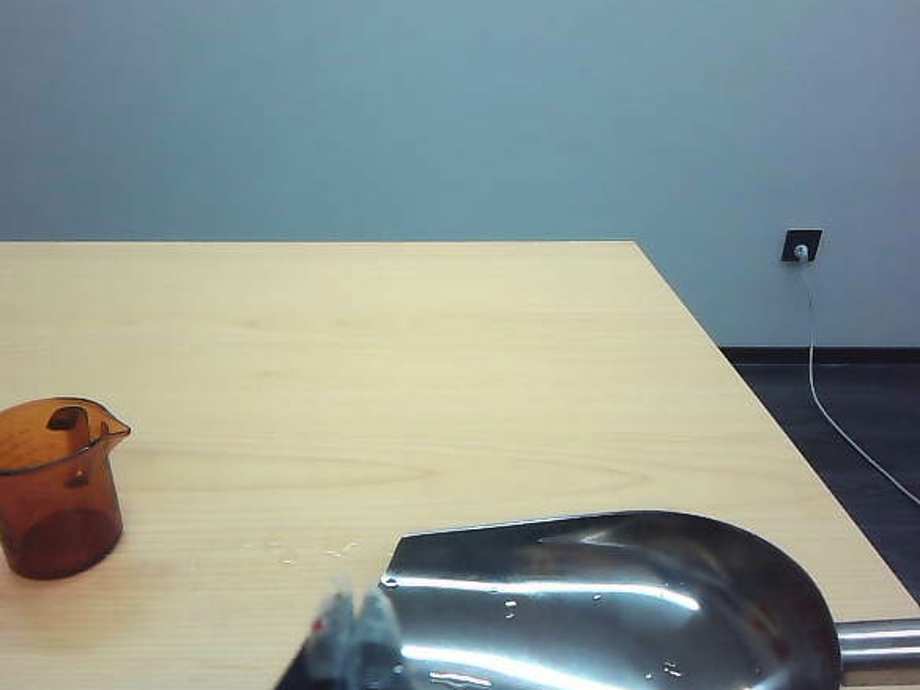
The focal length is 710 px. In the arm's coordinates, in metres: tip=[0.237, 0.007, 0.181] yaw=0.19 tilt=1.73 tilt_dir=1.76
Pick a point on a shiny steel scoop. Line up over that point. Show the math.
Shiny steel scoop: at (621, 605)
Where the gripper would land: below the image
Offset right in the image ~ 0.079 m
Offset up in the image ~ 0.137 m
Image right, in the arm's axes = (cos(yaw), sin(yaw)) = (cos(0.19), sin(0.19)) = (0.982, 0.189)
Image up, in the arm's axes = (-sin(yaw), cos(yaw)) = (-0.189, 0.982)
Move = offset right * image right + offset up * image up = 0.079 * (0.982, 0.189) + 0.137 * (-0.189, 0.982) = (0.052, 0.149) m
Target = tip + move = (0.237, 0.007) + (0.052, 0.149) = (0.289, 0.156) m
Length of the move = sqrt(0.052**2 + 0.149**2) = 0.158 m
Lined up before moving (within 0.02 m)? 0.158 >= 0.02, so no
